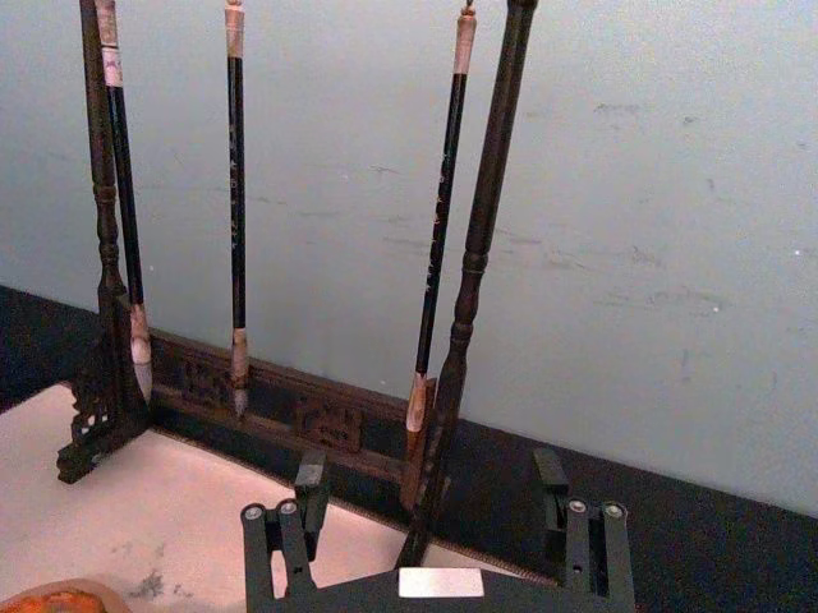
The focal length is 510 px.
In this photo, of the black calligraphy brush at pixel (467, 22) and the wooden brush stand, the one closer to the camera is the black calligraphy brush.
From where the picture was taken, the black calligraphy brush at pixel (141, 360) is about 347 millimetres away.
